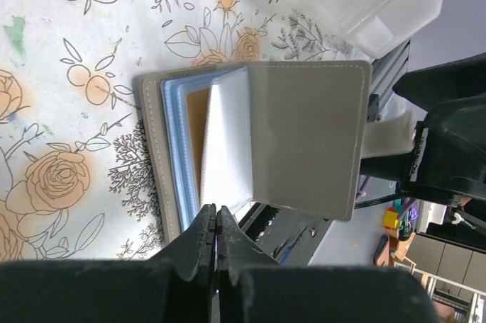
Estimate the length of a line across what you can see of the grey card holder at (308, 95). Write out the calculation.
True span ~ 10.0 cm
Edge pixels: (253, 62), (270, 204)
Apparent span = sqrt((270 - 253)**2 + (204 - 62)**2) = 143 px
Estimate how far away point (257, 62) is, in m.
0.190
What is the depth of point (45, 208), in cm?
12.7
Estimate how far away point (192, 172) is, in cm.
17.2
